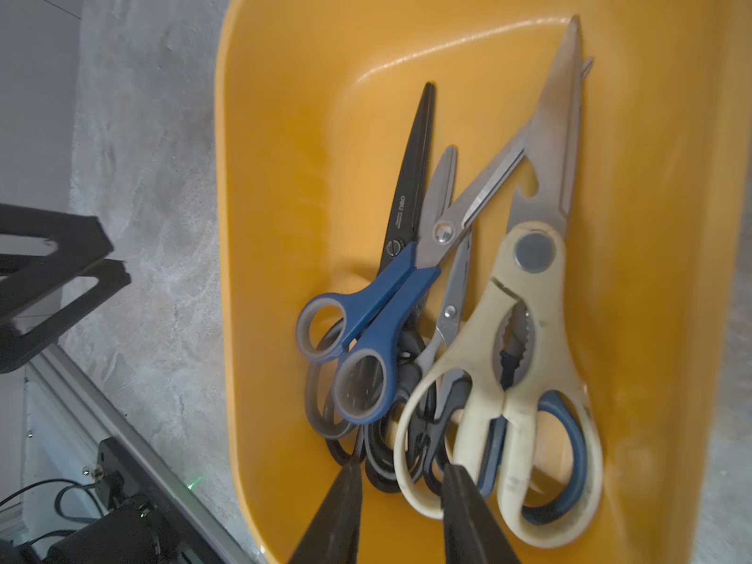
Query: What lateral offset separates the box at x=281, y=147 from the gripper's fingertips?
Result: Left 0.061 m
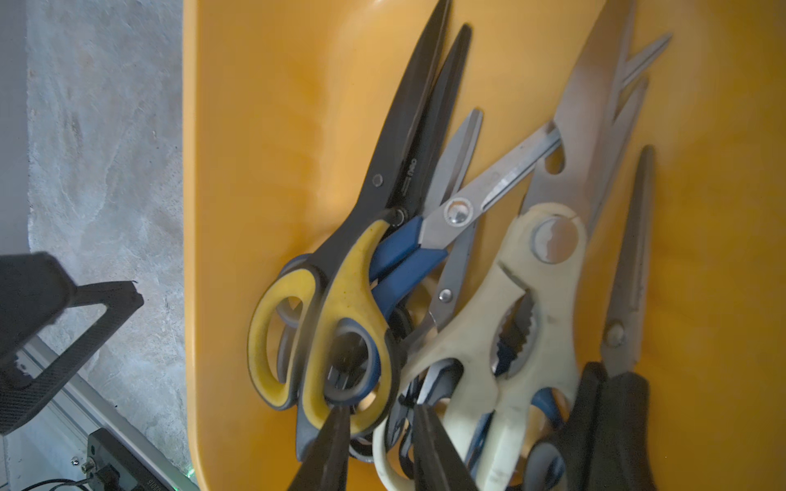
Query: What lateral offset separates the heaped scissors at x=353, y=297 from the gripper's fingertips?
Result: Left 0.013 m
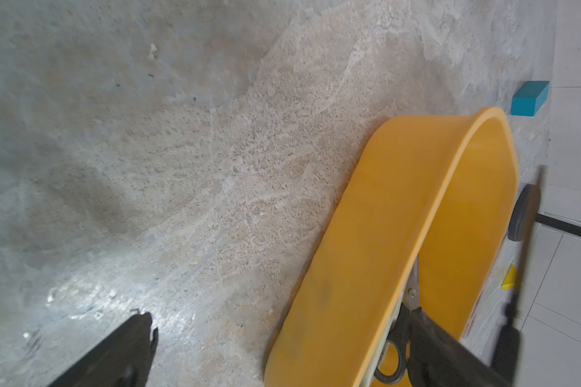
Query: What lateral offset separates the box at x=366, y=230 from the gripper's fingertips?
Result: Right 0.048 m
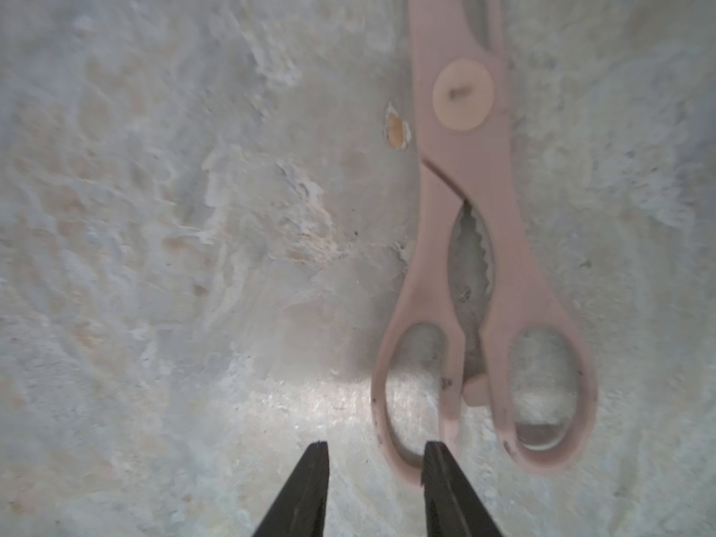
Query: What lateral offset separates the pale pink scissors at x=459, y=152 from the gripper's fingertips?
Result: Right 0.023 m
